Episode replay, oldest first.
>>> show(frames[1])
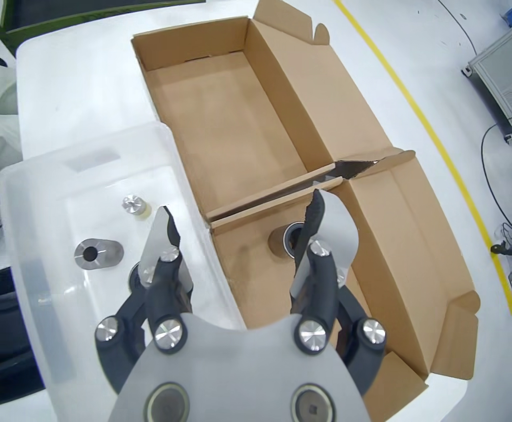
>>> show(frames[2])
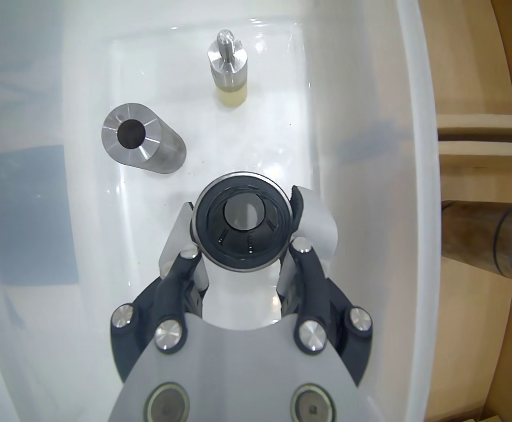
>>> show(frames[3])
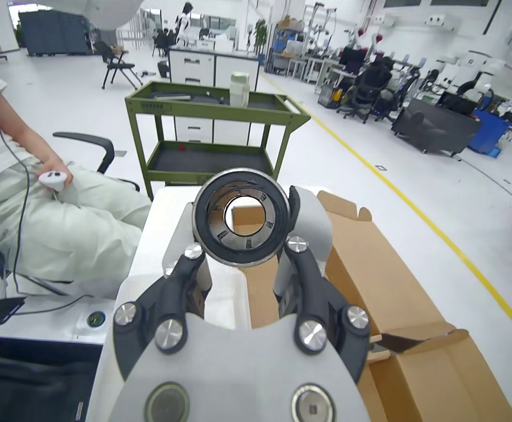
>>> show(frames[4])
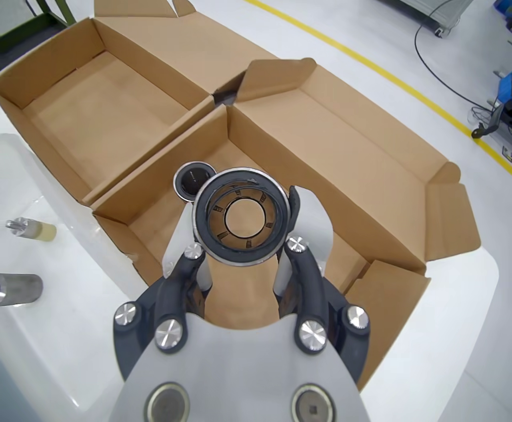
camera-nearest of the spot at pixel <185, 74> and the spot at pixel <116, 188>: spot at pixel <116, 188>
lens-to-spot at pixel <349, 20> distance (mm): 1623
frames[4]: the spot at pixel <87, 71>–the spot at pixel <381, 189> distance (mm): 570
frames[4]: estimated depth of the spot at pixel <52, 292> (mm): 235
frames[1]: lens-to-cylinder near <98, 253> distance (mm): 238
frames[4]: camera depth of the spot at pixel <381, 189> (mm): 265
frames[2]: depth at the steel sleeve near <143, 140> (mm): 119
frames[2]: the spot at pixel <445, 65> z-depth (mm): 156
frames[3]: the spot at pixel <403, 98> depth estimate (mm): 3726
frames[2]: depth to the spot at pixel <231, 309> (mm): 173
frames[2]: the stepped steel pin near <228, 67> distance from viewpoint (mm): 116
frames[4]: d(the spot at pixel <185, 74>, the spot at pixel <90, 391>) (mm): 431
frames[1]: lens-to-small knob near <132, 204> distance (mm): 249
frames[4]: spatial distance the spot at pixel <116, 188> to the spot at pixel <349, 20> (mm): 2414
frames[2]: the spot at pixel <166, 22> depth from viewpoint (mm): 157
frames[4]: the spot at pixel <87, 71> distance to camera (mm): 356
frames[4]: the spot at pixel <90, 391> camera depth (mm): 204
